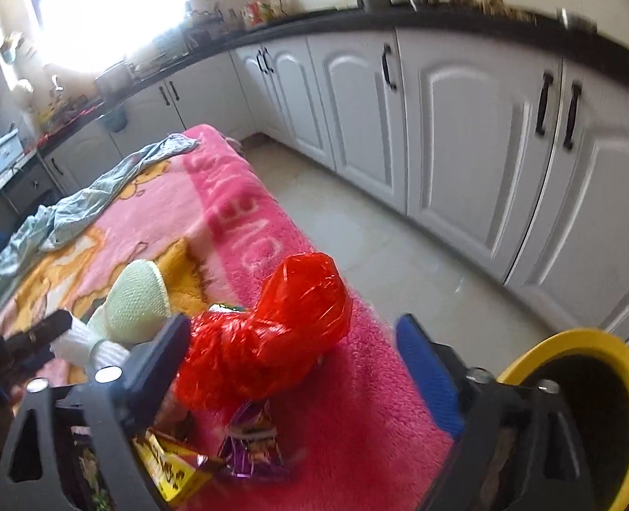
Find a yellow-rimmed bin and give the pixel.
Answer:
[595, 345]

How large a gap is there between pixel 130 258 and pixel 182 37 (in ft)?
6.623

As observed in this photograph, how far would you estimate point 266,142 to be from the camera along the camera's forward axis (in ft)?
5.612

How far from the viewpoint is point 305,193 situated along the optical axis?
126.8 cm

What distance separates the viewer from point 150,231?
330 millimetres

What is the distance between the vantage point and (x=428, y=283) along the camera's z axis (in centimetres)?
83.9

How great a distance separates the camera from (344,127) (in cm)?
92.0

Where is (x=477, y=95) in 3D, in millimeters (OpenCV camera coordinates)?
(336, -313, 428)

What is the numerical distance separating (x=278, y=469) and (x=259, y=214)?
247mm

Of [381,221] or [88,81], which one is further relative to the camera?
[88,81]

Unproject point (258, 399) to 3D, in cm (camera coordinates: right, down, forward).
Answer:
(-2.7, 7.2, 12.6)

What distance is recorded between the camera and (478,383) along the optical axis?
0.071 metres

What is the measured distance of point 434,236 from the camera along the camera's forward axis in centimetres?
92.5

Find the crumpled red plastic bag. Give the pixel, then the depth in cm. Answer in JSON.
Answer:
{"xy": [278, 331], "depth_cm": 11.8}

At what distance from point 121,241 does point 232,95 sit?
4.791 ft

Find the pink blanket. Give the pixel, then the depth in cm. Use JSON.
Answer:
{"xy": [379, 381], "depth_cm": 16.2}

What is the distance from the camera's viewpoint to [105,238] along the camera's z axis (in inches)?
13.83

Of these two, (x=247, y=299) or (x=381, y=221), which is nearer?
(x=247, y=299)

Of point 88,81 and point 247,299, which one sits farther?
point 88,81

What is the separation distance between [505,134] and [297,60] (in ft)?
2.598
